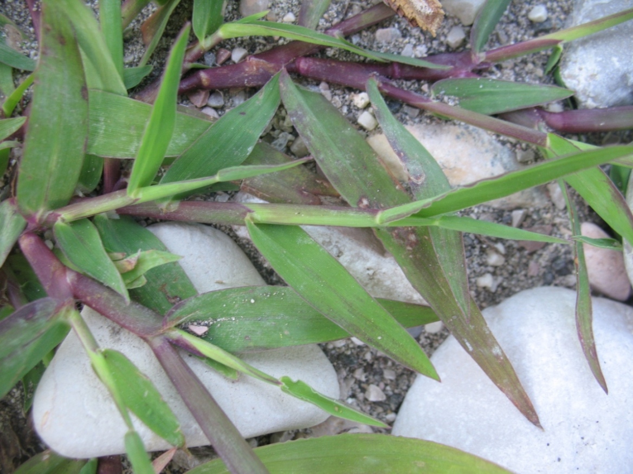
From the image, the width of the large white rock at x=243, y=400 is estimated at four centimetres.
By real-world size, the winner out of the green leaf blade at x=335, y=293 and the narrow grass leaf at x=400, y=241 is the narrow grass leaf.
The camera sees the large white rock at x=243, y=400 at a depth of eleven centimetres.
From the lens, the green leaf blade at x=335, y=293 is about ten centimetres away.
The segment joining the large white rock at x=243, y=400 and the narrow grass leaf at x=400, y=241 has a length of three centimetres.
